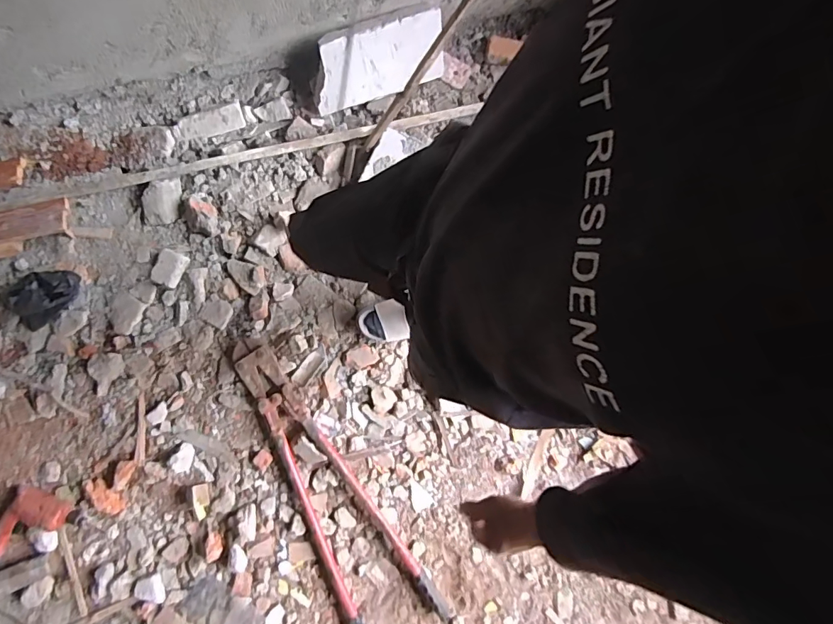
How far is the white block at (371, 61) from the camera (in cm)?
133.1
